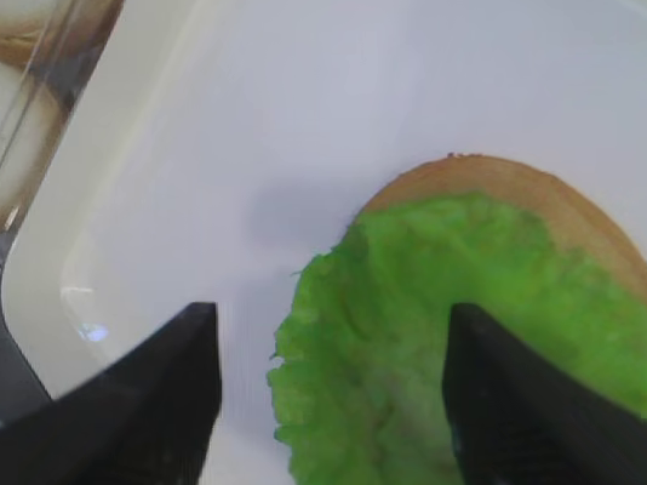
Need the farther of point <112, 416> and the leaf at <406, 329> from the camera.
The leaf at <406, 329>
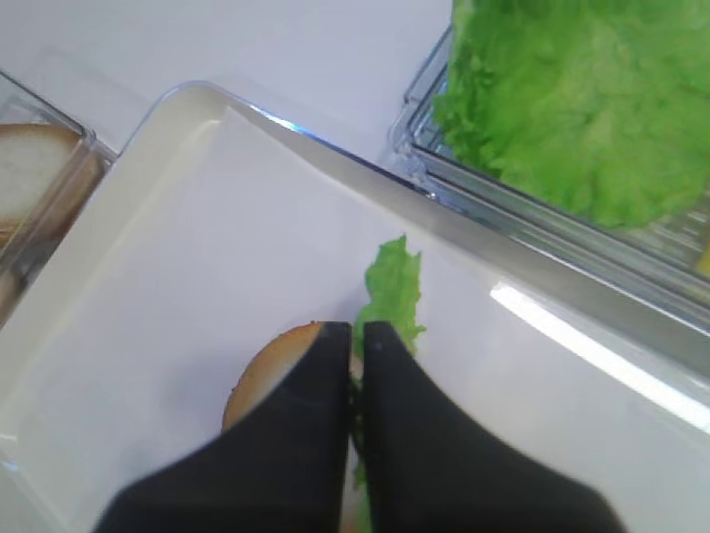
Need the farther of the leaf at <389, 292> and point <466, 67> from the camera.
Point <466, 67>
